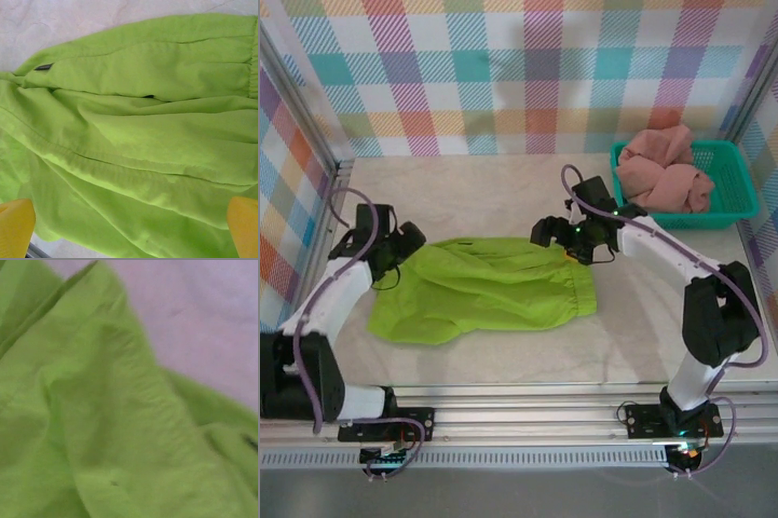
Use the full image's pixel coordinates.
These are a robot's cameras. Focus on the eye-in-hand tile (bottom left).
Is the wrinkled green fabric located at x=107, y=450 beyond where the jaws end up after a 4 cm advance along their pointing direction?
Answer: Yes.
